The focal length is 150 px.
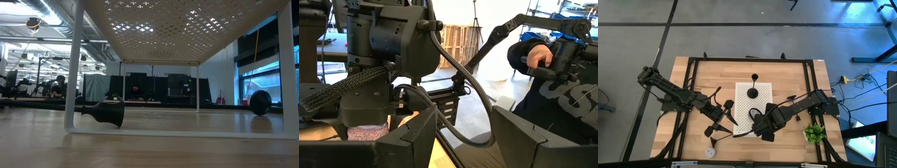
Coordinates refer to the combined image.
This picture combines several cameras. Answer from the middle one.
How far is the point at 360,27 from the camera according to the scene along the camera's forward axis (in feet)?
0.577

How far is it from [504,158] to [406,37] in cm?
13.8

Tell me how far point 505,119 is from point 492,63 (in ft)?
11.231

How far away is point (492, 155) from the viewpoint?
781 mm

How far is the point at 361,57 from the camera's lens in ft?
0.606

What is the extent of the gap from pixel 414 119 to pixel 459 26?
3.657 m

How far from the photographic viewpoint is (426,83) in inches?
113.29

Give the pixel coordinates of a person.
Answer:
[551,84]

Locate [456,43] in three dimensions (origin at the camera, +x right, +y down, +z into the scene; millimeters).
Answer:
(148, -1003, 3582)

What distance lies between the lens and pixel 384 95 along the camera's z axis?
7.63 inches

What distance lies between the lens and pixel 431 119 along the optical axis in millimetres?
83

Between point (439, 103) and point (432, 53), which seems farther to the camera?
point (439, 103)

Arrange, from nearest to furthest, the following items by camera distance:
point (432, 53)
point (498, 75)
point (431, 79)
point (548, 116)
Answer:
point (432, 53), point (548, 116), point (431, 79), point (498, 75)

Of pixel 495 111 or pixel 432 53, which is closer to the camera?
pixel 495 111

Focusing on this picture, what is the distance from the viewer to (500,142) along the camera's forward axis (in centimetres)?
9.0

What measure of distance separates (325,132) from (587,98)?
2.891 feet

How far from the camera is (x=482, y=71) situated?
3.557 metres

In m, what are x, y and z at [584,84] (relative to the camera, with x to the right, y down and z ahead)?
(0.452, -0.004, 0.502)
